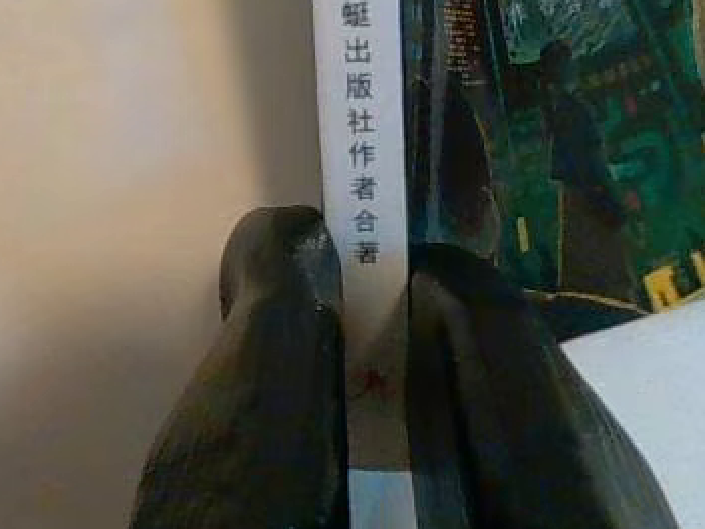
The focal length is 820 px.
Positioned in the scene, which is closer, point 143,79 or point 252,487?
point 252,487

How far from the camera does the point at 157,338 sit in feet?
0.355

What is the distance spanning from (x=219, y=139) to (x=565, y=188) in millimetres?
50

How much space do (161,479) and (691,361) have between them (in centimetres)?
8.9

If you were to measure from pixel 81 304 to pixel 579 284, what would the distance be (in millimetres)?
71

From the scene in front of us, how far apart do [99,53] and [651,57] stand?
8.2 cm

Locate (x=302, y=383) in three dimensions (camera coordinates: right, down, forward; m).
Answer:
(-0.004, 0.010, 0.069)

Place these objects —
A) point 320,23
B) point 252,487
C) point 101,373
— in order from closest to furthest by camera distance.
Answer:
point 252,487 → point 320,23 → point 101,373

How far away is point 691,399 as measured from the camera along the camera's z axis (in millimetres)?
124

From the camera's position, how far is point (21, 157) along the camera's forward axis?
10.6 centimetres

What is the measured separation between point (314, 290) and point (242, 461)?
21 millimetres

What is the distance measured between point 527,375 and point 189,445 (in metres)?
0.028

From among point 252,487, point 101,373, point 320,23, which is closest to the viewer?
point 252,487

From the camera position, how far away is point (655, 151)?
12.6 cm

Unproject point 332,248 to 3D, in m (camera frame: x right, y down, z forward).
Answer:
(-0.002, -0.002, 0.090)

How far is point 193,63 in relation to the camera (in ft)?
0.373

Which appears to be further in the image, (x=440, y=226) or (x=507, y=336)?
(x=440, y=226)

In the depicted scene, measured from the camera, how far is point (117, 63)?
112 mm

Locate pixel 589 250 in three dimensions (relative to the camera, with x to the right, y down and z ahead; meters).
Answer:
(0.034, -0.002, 0.123)

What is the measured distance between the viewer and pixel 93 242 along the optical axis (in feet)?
0.351

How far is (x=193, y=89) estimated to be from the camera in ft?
0.371

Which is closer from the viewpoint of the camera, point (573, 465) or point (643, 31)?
point (573, 465)

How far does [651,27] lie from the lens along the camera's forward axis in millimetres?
127
